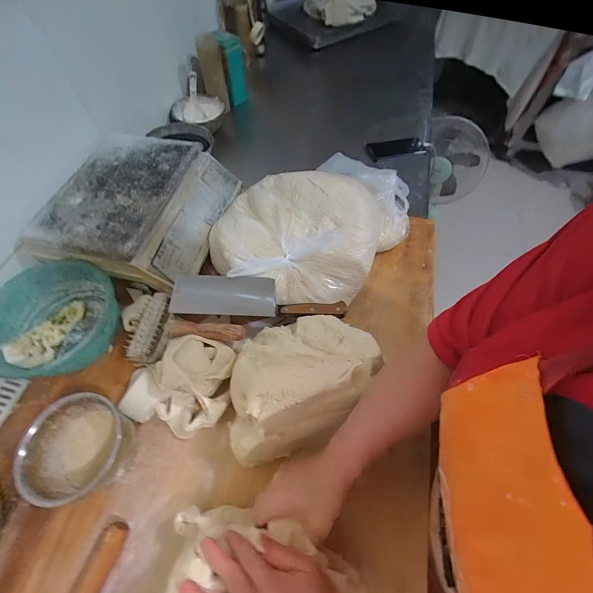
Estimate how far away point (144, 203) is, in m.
0.57
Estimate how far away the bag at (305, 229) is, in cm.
57.6
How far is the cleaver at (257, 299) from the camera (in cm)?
53.4
